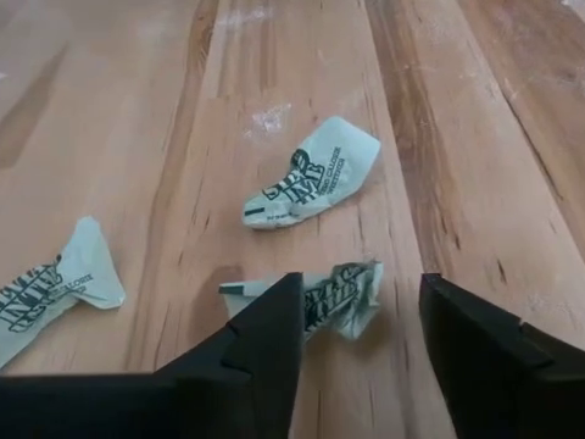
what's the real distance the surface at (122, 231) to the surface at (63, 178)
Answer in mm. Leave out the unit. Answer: 53
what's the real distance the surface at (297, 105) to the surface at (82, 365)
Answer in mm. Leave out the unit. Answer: 125
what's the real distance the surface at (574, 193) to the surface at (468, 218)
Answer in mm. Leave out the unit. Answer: 33
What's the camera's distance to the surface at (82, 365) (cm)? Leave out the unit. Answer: 12.9
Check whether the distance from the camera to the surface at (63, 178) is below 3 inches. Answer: No
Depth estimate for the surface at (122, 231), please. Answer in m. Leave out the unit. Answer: 0.158
